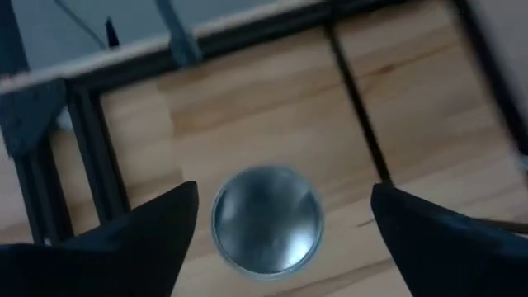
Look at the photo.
**how much left or right till im lined up with the can
Answer in cm. No need to be exact.**
Left: 1 cm

**How far should the end effector advance along its axis to be level with the can?
1. 7 cm 2. 4 cm**
2

